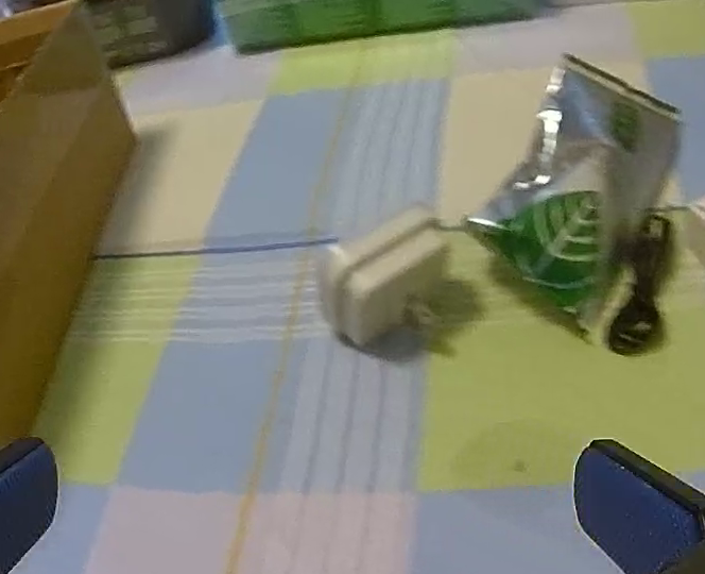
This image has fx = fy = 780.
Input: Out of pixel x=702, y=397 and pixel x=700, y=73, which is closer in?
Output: pixel x=702, y=397
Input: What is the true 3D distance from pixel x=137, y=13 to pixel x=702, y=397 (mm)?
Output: 564 mm
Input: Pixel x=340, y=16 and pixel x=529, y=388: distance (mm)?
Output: 396 mm
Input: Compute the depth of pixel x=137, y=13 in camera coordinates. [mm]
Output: 664 mm
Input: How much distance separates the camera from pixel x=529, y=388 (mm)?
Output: 365 mm
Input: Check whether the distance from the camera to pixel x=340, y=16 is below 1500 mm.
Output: yes
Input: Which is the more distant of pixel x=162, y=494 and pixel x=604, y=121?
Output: pixel x=604, y=121
